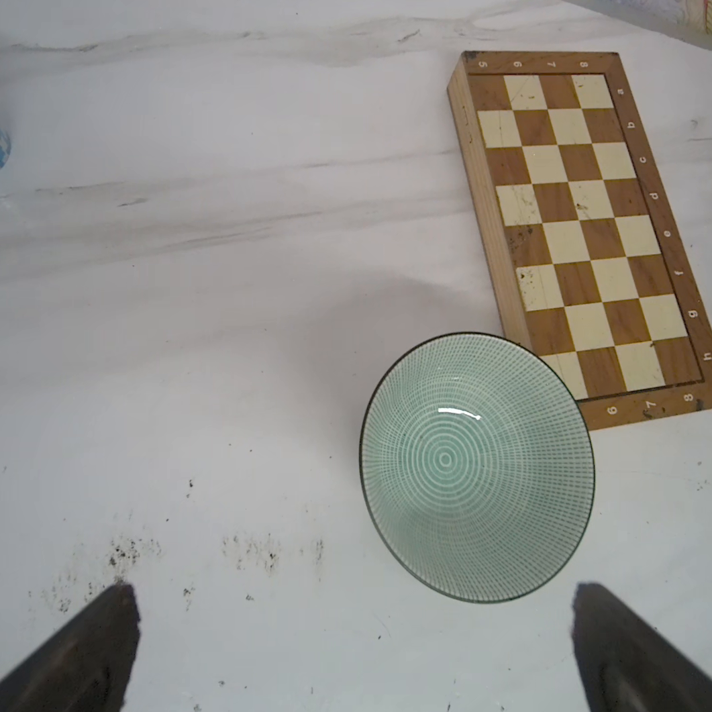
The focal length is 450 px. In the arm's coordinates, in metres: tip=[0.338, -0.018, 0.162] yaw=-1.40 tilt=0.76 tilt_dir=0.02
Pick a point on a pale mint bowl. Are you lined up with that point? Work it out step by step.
Pale mint bowl: pixel (476, 466)
Going straight down, the gripper lands at: (311, 542)
Offset right in the picture ~ 0.091 m
Offset up in the picture ~ 0.037 m
Picture right, in the arm's axes = (cos(yaw), sin(yaw)) = (cos(-1.40), sin(-1.40)) = (0.170, -0.985)
Picture up, in the arm's axes = (-sin(yaw), cos(yaw)) = (0.985, 0.170)
Move = offset right * picture right + offset up * picture up = 0.091 * (0.170, -0.985) + 0.037 * (0.985, 0.170) = (0.052, -0.083) m
New position = tip + move = (0.338, -0.018) + (0.052, -0.083) = (0.390, -0.101) m
Length of the move = sqrt(0.052**2 + (-0.083)**2) = 0.098 m
Lined up (within 0.02 m)? 0.098 >= 0.02, so no
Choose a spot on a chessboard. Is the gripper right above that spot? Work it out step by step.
Chessboard: pixel (583, 230)
Going straight down, the gripper lands at: (311, 542)
Offset right in the picture ~ 0.163 m
Offset up in the picture ~ 0.170 m
Picture right, in the arm's axes = (cos(yaw), sin(yaw)) = (cos(-1.40), sin(-1.40)) = (0.170, -0.985)
Picture up, in the arm's axes = (-sin(yaw), cos(yaw)) = (0.985, 0.170)
Move = offset right * picture right + offset up * picture up = 0.163 * (0.170, -0.985) + 0.170 * (0.985, 0.170) = (0.195, -0.132) m
New position = tip + move = (0.338, -0.018) + (0.195, -0.132) = (0.533, -0.150) m
Length of the move = sqrt(0.195**2 + (-0.132)**2) = 0.235 m
Lined up (within 0.02 m)? 0.235 >= 0.02, so no
